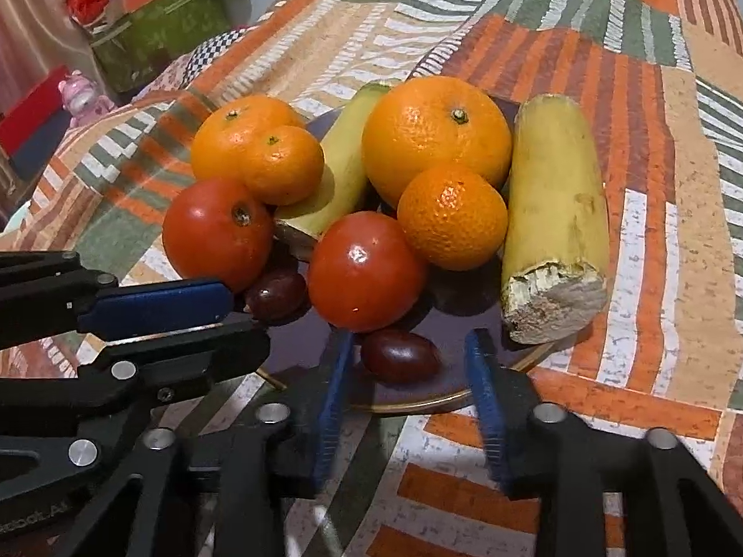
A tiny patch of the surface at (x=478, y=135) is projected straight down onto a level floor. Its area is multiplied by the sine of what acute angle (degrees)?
51 deg

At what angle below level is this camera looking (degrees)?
55 deg

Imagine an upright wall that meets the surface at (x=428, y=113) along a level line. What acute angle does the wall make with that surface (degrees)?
69 deg

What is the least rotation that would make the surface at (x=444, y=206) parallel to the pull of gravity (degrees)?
60 deg

